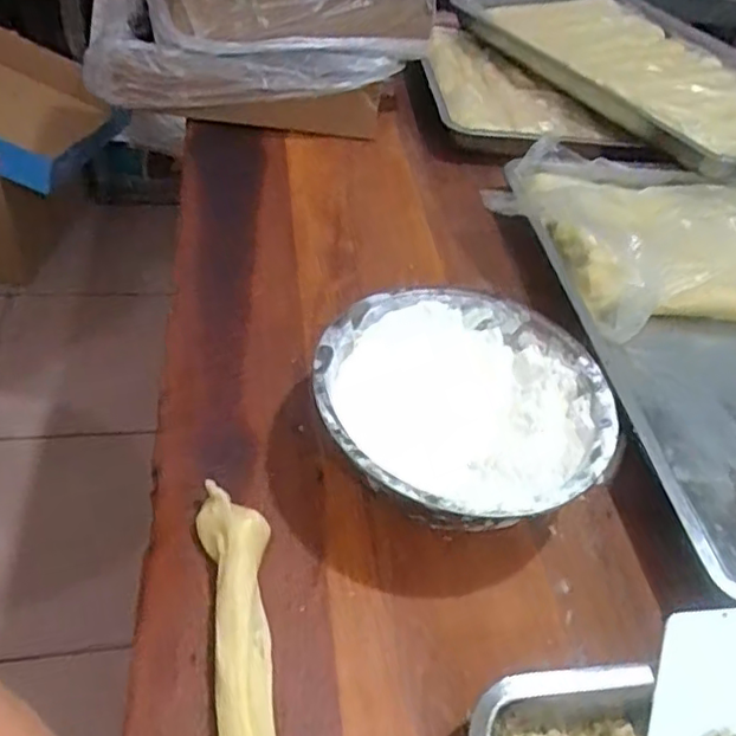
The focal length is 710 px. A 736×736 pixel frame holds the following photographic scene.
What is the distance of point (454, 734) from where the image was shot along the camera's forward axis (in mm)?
437

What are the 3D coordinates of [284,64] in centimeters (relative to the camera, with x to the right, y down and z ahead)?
(-10.4, -38.0, 86.5)

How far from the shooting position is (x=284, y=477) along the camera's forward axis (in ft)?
1.813

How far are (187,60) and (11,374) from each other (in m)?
0.991

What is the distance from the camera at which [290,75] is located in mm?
888

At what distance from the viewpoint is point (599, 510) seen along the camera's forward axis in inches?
22.39

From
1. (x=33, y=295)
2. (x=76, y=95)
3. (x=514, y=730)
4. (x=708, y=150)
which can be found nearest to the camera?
(x=514, y=730)

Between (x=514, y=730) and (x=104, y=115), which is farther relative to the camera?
(x=104, y=115)

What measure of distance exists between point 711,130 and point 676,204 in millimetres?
179

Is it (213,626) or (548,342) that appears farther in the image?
(548,342)

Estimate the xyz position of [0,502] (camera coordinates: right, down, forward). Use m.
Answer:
(-0.658, 0.238, 1.305)

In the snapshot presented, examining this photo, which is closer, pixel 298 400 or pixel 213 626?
pixel 213 626

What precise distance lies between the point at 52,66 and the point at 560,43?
3.453ft

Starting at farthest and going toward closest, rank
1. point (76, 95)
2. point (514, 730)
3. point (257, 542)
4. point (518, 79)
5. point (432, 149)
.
point (76, 95) > point (518, 79) > point (432, 149) > point (257, 542) > point (514, 730)

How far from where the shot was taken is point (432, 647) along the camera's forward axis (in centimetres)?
47.2

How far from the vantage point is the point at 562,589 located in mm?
513

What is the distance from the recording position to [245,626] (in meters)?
0.449

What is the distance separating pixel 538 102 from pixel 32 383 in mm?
1154

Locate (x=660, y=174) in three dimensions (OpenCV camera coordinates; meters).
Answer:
(0.372, -0.245, 0.870)

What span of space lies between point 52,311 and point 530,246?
1339mm

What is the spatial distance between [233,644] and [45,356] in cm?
135.9

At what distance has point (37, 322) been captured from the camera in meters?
1.684

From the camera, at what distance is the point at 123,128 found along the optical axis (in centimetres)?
170.0
